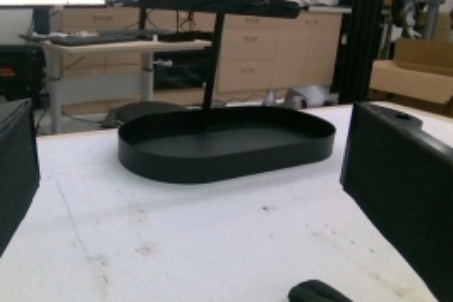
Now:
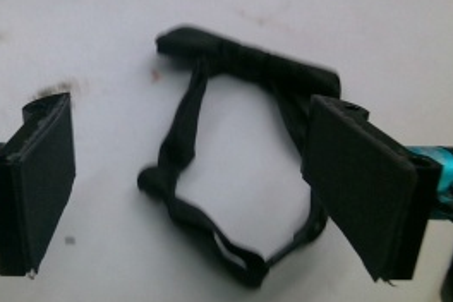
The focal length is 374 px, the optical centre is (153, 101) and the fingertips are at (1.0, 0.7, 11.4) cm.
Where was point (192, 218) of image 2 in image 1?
out of view
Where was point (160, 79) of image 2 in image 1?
out of view
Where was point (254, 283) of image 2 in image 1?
out of view
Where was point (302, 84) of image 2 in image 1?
out of view
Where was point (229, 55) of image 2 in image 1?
out of view
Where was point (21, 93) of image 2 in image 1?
out of view
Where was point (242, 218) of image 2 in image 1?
out of view
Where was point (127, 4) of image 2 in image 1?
[260, 241]
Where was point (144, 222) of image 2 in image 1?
out of view
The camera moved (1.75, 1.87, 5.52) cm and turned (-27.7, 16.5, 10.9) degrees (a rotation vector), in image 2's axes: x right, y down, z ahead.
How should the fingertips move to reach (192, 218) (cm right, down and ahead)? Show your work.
Same point in image 1: out of view, so can't triangulate
Depth ~ 13.9 cm
Right of the camera = (x - centre x) * depth / focal length = (192 - 153) * 13.9 / 374 = 1.4 cm
Down from the camera = (y - centre y) * depth / focal length = (218 - 101) * 13.9 / 374 = 4.3 cm
From the fingertips = (right, down, depth) - fingertips = (1.4, 4.3, 13.9) - (1.0, 0.7, 11.4) = (0.4, 3.6, 2.5) cm
Would the fingertips close on that exact spot? no
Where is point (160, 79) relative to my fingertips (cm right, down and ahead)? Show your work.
Same point in image 1: out of view, so can't triangulate
Depth ~ 20.7 cm
Right of the camera = (x - centre x) * depth / focal length = (160 - 153) * 20.7 / 374 = 0.4 cm
Down from the camera = (y - centre y) * depth / focal length = (79 - 101) * 20.7 / 374 = -1.2 cm
From the fingertips = (right, down, depth) - fingertips = (0.4, -1.2, 20.7) - (1.0, 0.7, 11.4) = (-0.6, -1.9, 9.3) cm
Would the fingertips close on that exact spot? no
